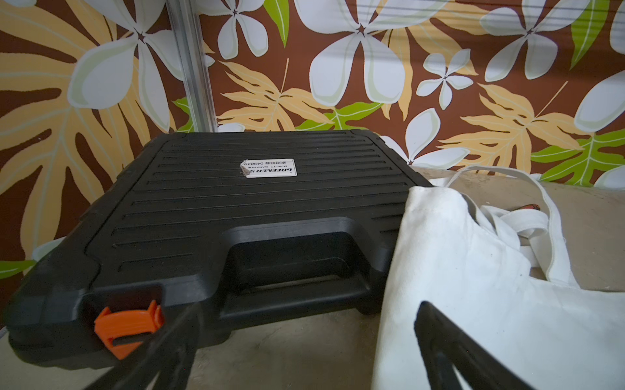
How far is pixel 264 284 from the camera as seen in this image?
191mm

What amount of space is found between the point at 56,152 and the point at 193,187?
0.170 m

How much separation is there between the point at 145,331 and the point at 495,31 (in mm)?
577

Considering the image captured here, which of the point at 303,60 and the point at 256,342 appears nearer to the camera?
the point at 256,342

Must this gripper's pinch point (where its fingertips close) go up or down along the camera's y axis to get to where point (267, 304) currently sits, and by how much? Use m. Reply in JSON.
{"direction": "down", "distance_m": 0.028}

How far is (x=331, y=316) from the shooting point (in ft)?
0.677

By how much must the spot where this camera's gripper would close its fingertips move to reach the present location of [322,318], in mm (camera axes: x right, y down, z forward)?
(11, 61, 109)

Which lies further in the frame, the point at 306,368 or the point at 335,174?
the point at 335,174

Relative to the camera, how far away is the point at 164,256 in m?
0.156

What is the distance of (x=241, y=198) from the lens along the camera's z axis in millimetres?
214

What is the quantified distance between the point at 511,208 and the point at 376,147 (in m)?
0.251

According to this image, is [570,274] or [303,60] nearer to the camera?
[570,274]

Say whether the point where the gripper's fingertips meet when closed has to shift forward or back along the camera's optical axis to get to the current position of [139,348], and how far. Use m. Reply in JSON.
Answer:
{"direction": "back", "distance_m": 0.028}

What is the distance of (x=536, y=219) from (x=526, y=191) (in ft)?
0.676

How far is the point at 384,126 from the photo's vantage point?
0.470 m

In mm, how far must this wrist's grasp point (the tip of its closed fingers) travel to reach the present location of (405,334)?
71

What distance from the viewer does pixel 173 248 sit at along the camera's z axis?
0.161 meters

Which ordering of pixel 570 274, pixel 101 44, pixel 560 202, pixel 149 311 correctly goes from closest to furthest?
pixel 149 311 → pixel 570 274 → pixel 101 44 → pixel 560 202

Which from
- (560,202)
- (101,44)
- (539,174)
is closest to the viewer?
(101,44)

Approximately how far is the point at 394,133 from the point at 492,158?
0.714 ft

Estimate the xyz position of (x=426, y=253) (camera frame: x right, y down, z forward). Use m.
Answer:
(0.079, 0.039, 0.148)

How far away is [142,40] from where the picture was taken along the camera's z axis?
335mm

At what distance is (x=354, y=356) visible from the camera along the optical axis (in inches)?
7.19

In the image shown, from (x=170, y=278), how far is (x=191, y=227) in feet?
0.146

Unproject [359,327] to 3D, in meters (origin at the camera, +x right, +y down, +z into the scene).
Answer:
(0.045, 0.116, 0.199)

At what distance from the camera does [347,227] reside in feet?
0.642

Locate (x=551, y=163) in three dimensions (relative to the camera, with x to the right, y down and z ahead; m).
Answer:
(0.511, -0.056, 0.461)
